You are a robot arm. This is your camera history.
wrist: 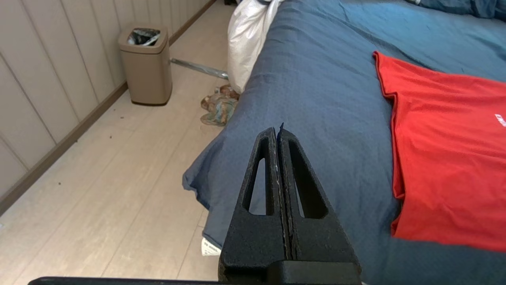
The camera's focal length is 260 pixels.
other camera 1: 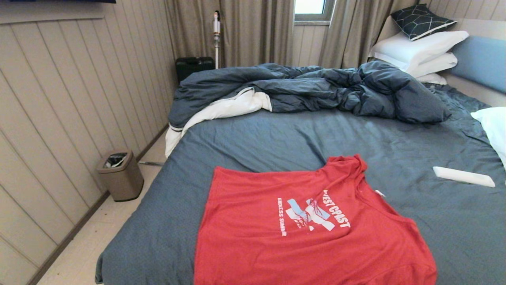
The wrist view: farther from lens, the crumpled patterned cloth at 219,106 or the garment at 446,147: crumpled patterned cloth
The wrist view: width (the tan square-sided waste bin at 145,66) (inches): 7.0
